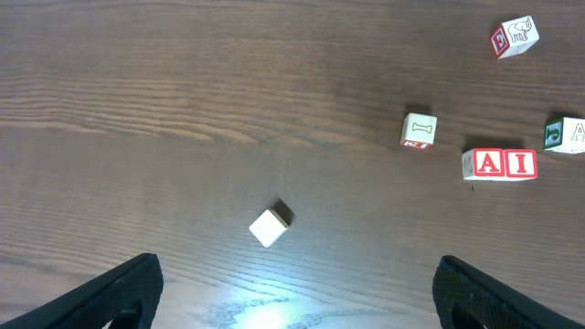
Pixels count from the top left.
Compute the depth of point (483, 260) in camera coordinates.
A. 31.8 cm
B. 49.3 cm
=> A.
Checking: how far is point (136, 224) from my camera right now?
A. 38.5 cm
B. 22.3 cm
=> A.
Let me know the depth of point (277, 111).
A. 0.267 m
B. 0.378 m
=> B.
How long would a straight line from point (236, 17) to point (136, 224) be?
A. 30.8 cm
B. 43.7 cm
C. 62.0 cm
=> A.
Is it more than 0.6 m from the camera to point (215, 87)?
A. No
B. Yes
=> A.
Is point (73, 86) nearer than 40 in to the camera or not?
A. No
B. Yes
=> B.
